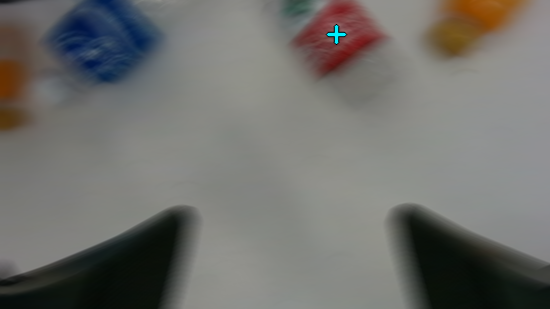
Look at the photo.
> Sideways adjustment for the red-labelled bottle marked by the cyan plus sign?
3.6 centimeters right
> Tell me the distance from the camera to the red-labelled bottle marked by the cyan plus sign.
30.8 centimeters
